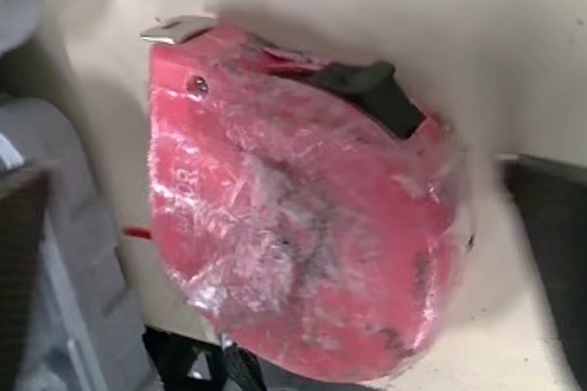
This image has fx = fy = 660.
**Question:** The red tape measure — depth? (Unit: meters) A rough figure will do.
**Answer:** 0.10 meters.

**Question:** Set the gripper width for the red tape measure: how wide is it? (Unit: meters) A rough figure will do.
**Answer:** 0.05 meters.

